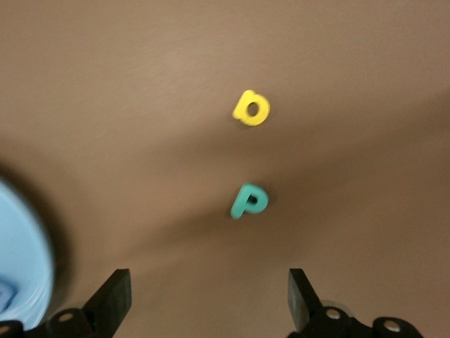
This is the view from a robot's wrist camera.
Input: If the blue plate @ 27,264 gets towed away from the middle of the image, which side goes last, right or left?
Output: Right
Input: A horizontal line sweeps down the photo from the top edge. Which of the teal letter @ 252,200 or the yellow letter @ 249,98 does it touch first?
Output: The yellow letter
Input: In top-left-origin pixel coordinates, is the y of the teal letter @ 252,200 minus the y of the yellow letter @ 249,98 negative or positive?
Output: Positive
